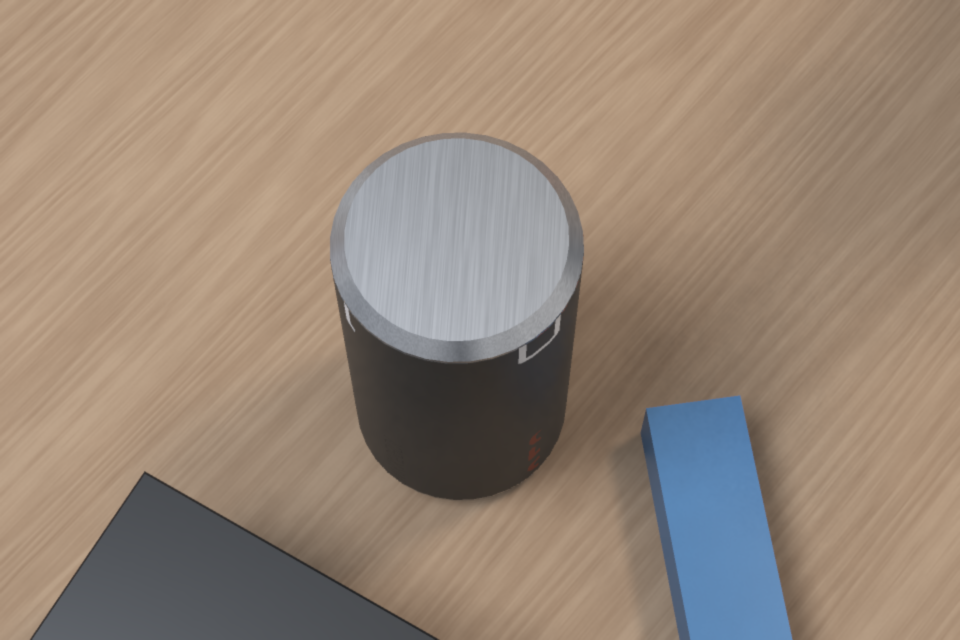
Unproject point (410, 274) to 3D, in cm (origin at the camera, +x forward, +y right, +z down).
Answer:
(47.6, -1.8, -1.2)

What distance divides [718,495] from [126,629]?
180 millimetres

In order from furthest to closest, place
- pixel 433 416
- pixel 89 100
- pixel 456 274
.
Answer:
pixel 89 100, pixel 433 416, pixel 456 274

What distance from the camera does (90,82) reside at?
2.096 feet

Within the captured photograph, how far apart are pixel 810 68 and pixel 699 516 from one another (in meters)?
0.176

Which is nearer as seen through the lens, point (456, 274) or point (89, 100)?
point (456, 274)

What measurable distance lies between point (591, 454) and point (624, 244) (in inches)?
2.92

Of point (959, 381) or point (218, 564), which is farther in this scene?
point (959, 381)

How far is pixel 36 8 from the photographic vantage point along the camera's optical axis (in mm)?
651

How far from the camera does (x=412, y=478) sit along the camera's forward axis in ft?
1.856

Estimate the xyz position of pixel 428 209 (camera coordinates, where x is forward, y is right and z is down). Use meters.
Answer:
(0.483, -0.013, -0.029)

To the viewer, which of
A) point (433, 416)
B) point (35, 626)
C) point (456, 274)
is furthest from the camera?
point (35, 626)

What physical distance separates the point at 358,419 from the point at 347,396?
1.9 cm

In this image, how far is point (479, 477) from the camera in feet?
1.824

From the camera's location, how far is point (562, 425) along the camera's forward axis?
1.908 feet

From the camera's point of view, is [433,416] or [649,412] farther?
[649,412]

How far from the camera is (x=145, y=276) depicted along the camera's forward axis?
0.610 metres

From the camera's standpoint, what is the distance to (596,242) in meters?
0.614

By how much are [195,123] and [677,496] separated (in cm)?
21.0

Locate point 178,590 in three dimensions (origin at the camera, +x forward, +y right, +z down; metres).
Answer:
(0.491, -0.079, 0.071)

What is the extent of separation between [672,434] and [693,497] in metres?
0.021

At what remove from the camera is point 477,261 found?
0.477 m

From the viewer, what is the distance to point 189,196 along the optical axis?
0.621 metres
